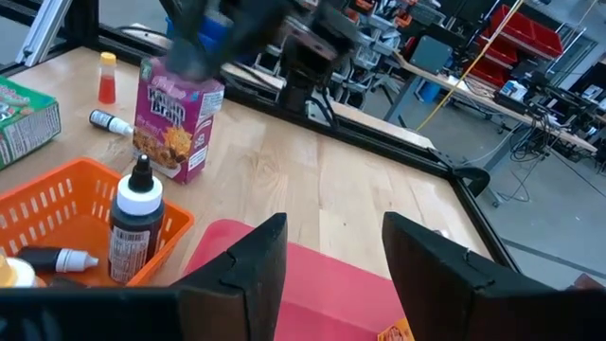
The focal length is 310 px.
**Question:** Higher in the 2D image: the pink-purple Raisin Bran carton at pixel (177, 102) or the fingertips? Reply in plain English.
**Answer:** The pink-purple Raisin Bran carton at pixel (177, 102) is higher in the 2D image.

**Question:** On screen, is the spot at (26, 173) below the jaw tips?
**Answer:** No.

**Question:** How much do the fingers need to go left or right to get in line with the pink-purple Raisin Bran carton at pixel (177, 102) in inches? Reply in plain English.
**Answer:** Roughly 5 inches to the left for the pink-purple Raisin Bran carton.

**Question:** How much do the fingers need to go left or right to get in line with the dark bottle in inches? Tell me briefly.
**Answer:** Roughly 5 inches to the left for the dark bottle.

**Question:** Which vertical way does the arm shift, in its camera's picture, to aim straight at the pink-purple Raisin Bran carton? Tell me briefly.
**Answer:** Should be up.

